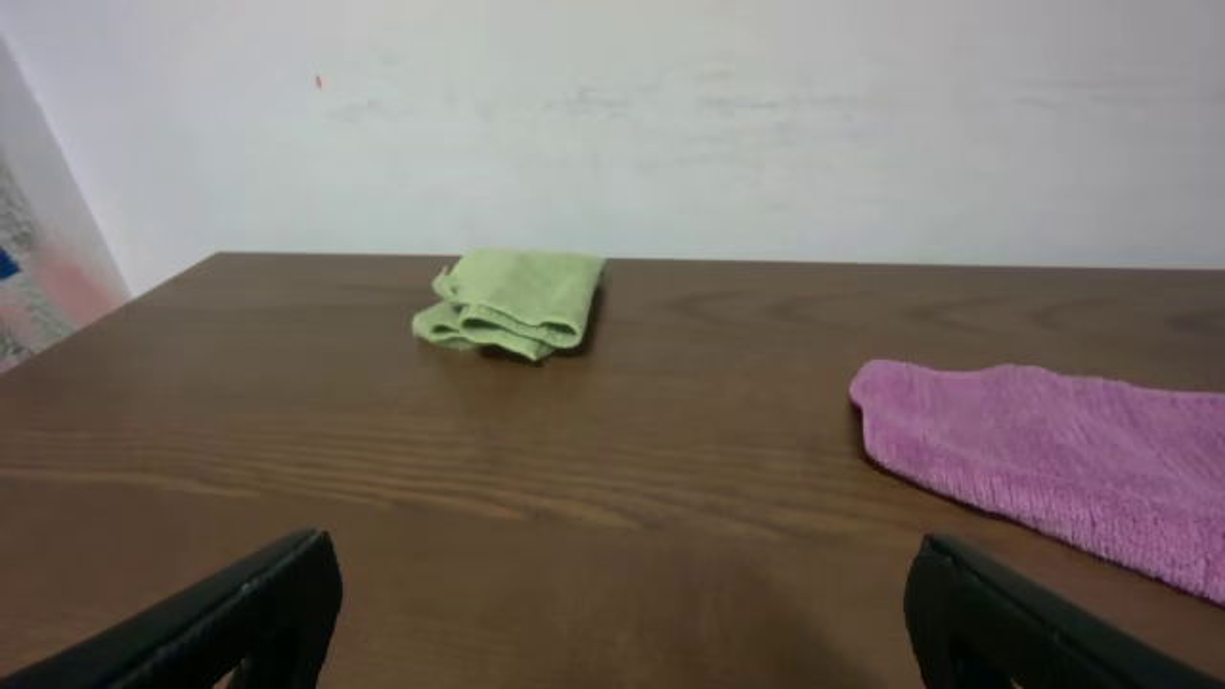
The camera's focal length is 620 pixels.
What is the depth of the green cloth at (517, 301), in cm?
49.6
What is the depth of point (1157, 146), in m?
0.53
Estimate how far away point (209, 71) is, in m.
0.63
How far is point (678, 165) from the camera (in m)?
0.61
